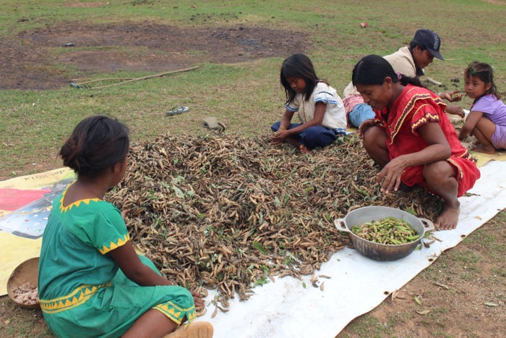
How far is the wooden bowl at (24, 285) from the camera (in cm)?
288.5
